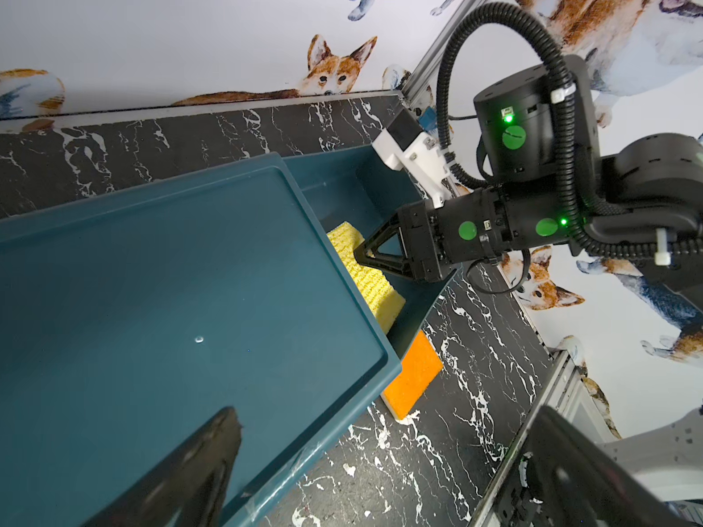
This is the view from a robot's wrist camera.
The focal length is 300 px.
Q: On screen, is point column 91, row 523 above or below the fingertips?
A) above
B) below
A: B) below
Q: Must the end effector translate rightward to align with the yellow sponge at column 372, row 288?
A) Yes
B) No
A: B) No
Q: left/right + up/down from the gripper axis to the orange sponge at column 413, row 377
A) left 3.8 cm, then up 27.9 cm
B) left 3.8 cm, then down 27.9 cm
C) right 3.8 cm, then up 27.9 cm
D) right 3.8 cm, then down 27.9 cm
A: D) right 3.8 cm, then down 27.9 cm
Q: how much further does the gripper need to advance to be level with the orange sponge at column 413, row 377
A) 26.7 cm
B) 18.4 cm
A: A) 26.7 cm
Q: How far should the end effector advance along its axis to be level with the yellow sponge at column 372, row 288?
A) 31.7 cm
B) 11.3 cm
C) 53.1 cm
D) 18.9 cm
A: D) 18.9 cm
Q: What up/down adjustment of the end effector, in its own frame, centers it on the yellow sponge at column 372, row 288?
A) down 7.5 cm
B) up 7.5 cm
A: A) down 7.5 cm
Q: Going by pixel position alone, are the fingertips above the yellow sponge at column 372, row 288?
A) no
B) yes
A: A) no
